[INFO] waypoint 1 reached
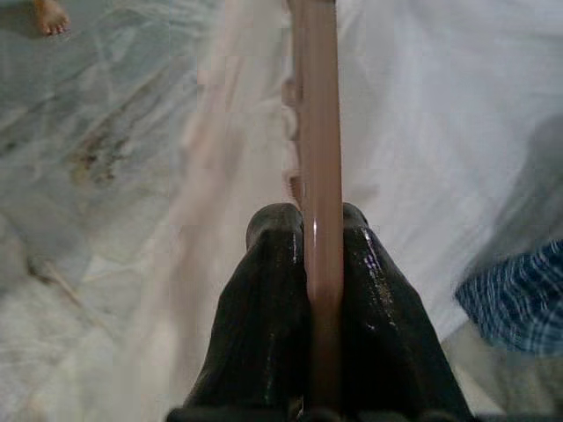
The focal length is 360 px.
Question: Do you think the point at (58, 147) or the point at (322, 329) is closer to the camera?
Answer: The point at (322, 329)

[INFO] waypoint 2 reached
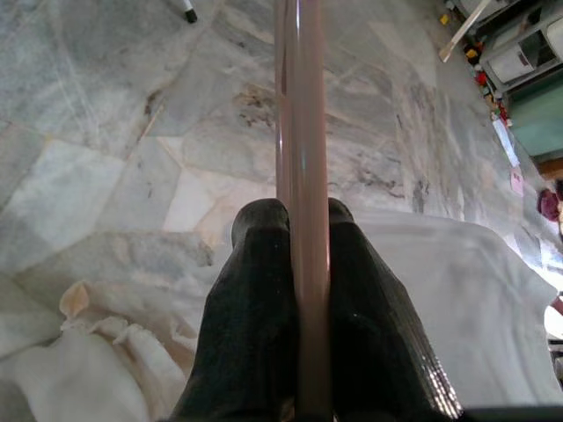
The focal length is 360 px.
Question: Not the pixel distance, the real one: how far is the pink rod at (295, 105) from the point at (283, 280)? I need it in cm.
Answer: 3.4 centimeters

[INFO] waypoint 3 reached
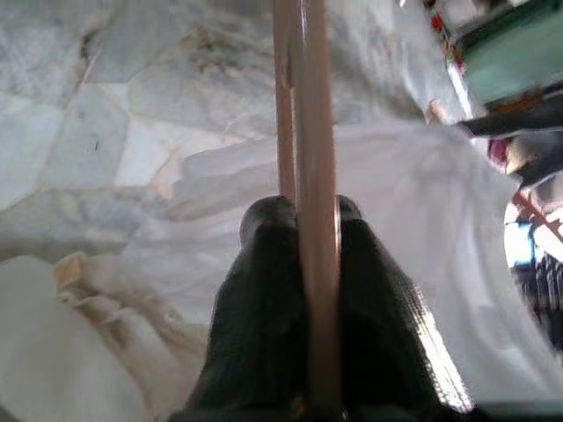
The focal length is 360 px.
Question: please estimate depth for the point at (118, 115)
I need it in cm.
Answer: 83.3 centimeters

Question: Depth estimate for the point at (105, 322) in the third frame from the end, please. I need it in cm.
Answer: 73.9 centimeters

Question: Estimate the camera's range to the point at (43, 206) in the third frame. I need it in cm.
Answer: 71.8 centimeters

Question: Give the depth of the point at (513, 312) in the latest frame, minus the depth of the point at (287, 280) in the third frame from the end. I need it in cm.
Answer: 20.1 centimeters

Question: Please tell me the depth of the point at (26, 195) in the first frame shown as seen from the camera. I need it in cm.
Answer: 85.3 centimeters

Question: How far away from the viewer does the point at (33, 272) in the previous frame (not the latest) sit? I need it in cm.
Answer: 70.5 centimeters

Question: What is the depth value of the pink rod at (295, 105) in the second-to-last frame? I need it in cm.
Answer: 7.1 centimeters

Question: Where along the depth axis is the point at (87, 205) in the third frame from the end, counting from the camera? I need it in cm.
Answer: 86.2 centimeters

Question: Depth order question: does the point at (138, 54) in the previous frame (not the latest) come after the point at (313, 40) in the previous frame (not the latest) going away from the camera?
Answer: Yes

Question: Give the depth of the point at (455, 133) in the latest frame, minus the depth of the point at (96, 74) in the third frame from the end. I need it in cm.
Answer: -82.6 centimeters

